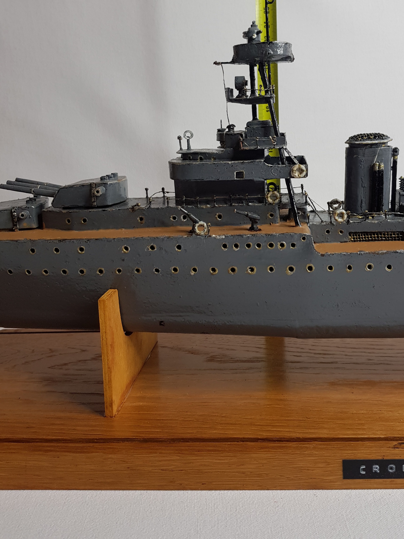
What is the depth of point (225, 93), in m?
0.281
